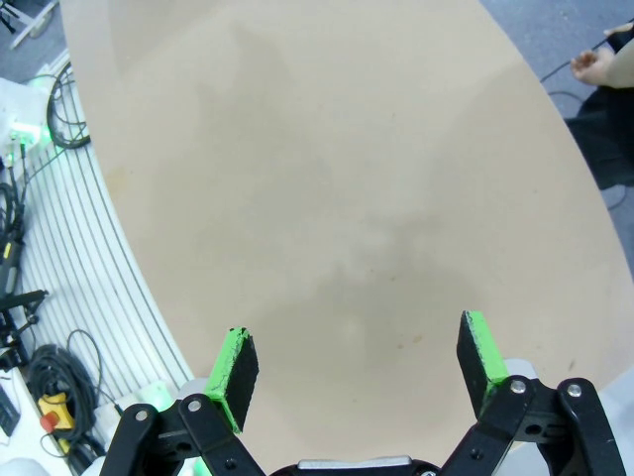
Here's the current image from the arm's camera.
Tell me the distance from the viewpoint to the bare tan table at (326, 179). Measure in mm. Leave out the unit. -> 414
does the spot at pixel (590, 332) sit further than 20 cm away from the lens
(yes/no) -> yes
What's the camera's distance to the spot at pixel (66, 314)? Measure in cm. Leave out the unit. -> 63.6
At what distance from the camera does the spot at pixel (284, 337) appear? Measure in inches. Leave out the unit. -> 16.6
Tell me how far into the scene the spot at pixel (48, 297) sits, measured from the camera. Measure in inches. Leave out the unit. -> 25.4
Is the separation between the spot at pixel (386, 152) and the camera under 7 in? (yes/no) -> no
